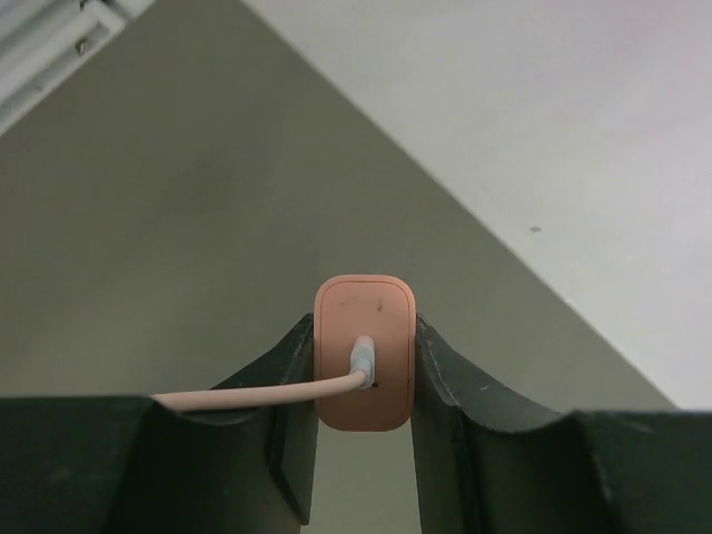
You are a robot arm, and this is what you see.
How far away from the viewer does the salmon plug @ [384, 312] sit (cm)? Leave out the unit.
11.5
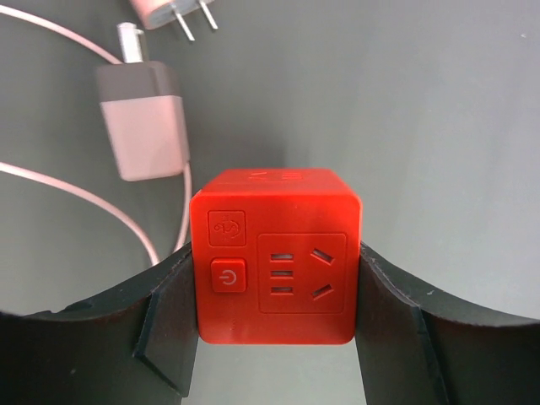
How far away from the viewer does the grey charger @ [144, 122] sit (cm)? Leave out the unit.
12.7
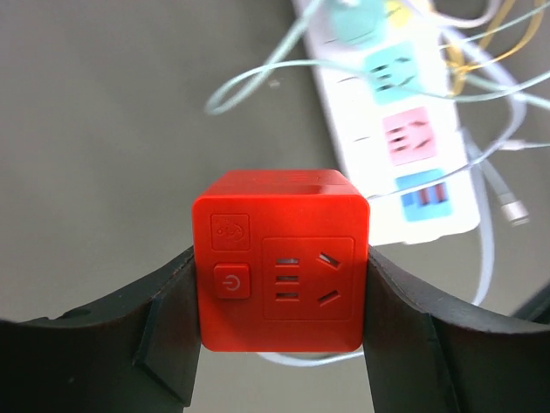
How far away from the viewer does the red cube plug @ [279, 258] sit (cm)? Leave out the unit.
11.1
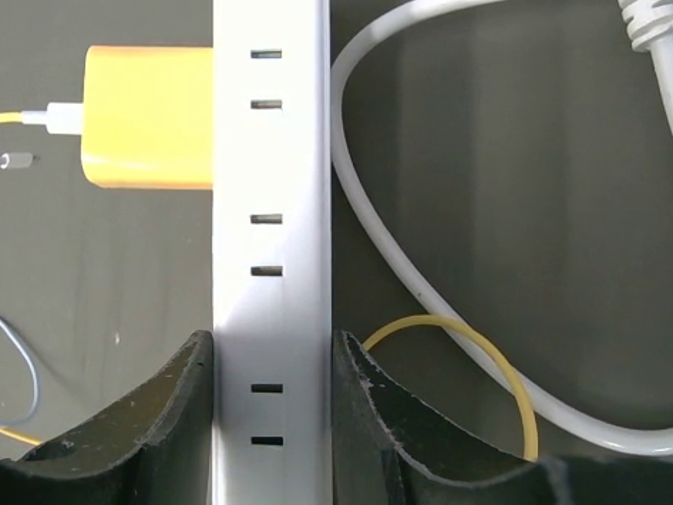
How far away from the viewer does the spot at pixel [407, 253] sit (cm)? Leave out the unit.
19.3
